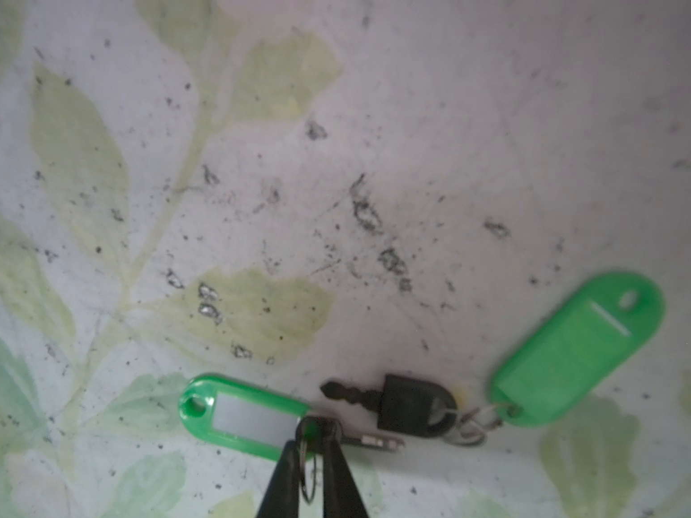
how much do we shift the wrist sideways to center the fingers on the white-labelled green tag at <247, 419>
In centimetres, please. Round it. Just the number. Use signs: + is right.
-2
